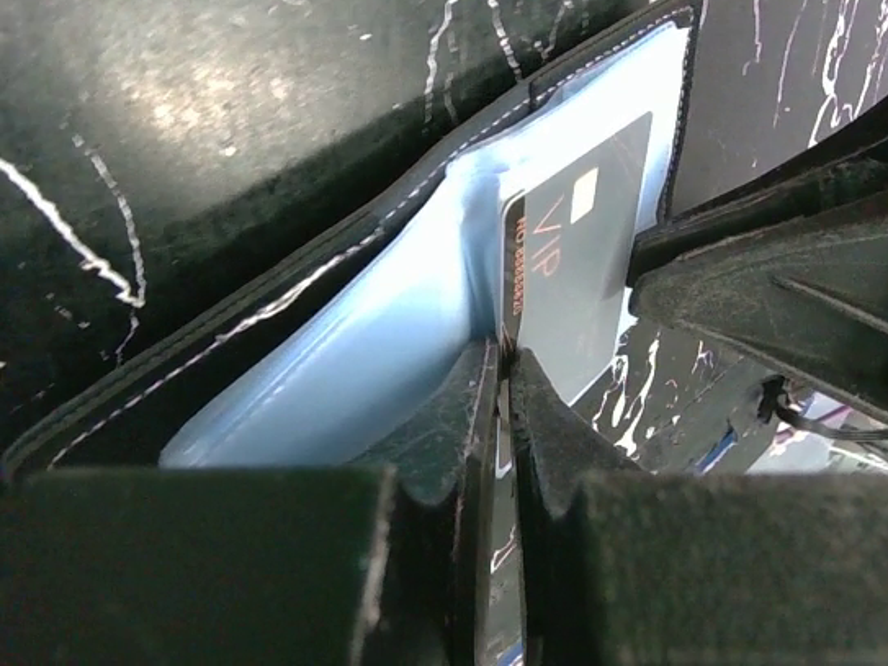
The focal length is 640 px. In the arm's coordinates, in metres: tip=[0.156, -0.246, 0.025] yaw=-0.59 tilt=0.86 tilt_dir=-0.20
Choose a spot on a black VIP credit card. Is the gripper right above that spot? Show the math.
Black VIP credit card: pixel (568, 231)
Going straight down, the gripper lands at: (469, 337)
Gap right in the picture ≈ 0.018 m
Gap up in the picture ≈ 0.027 m
Picture right, in the arm's axes = (cos(yaw), sin(yaw)) = (cos(-0.59), sin(-0.59)) = (0.831, -0.556)
Picture up, in the arm's axes = (-sin(yaw), cos(yaw)) = (0.556, 0.831)
Move = gap right × picture right + gap up × picture up = 0.018 × (0.831, -0.556) + 0.027 × (0.556, 0.831) = (0.030, 0.012) m
New position = tip + move = (0.156, -0.246) + (0.030, 0.012) = (0.186, -0.234) m
Distance to move = √(0.030² + 0.012²) = 0.032 m
Lined up (within 0.02 m)? 0.032 ≥ 0.02, so no
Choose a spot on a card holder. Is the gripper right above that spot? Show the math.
Card holder: pixel (121, 421)
Going straight down, the gripper lands at: (469, 337)
Gap right in the picture ≈ -0.073 m
Gap up in the picture ≈ 0.028 m (measured in the arm's xy plane; from this camera angle, the point appears below the landing spot)
Picture right, in the arm's axes = (cos(yaw), sin(yaw)) = (cos(-0.59), sin(-0.59)) = (0.831, -0.556)
Picture up, in the arm's axes = (-sin(yaw), cos(yaw)) = (0.556, 0.831)
Move = gap right × picture right + gap up × picture up = -0.073 × (0.831, -0.556) + 0.028 × (0.556, 0.831) = (-0.045, 0.064) m
New position = tip + move = (0.156, -0.246) + (-0.045, 0.064) = (0.111, -0.182) m
Distance to move = √((-0.045)² + 0.064²) = 0.078 m
Lined up (within 0.02 m)? 0.078 ≥ 0.02, so no
